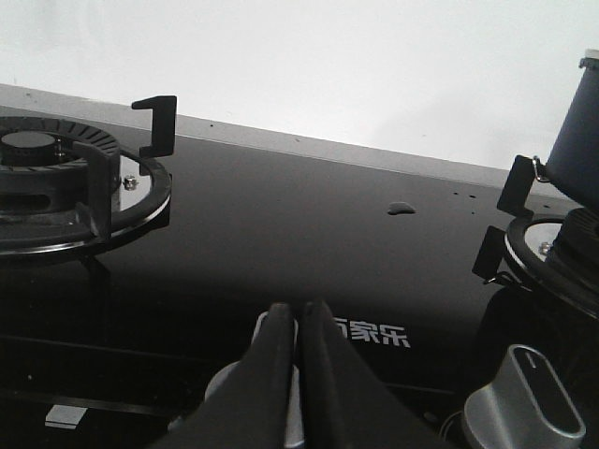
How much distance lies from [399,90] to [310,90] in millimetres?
105

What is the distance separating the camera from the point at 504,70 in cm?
54.0

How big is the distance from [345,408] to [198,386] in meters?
0.136

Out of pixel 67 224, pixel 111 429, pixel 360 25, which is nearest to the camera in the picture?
pixel 111 429

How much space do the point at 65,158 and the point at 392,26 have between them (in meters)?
0.372

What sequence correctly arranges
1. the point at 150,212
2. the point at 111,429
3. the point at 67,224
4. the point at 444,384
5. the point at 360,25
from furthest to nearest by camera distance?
the point at 360,25, the point at 150,212, the point at 67,224, the point at 444,384, the point at 111,429

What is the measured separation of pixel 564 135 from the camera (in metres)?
0.319

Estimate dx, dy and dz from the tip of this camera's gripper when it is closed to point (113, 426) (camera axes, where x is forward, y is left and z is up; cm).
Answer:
(5.2, 6.7, -4.6)

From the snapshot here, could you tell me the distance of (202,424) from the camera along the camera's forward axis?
65 mm

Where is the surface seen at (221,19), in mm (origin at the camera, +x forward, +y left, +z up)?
(507, 86, 204)

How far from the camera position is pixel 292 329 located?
98 millimetres

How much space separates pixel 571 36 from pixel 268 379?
0.590 m

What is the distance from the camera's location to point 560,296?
0.302 meters

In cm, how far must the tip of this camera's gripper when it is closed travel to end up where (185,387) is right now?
9.5

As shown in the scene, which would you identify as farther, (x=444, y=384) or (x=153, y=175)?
(x=153, y=175)

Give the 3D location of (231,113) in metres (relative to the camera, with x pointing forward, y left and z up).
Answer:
(0.550, 0.082, 0.110)

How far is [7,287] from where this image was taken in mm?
226

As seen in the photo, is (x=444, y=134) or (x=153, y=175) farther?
(x=444, y=134)

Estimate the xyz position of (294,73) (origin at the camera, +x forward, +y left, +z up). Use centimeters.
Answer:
(53.3, 0.7, 15.3)

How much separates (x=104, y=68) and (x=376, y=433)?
1.802 ft

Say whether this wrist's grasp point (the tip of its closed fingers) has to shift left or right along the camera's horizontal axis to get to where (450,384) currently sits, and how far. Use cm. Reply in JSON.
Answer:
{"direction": "right", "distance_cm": 6.9}

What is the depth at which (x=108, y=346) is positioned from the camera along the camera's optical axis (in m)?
0.201

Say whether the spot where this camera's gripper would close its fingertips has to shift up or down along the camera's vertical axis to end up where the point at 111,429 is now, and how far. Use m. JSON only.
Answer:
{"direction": "down", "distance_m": 0.047}

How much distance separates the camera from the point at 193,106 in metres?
0.545

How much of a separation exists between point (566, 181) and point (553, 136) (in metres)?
0.304

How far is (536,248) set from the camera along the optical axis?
1.140 feet
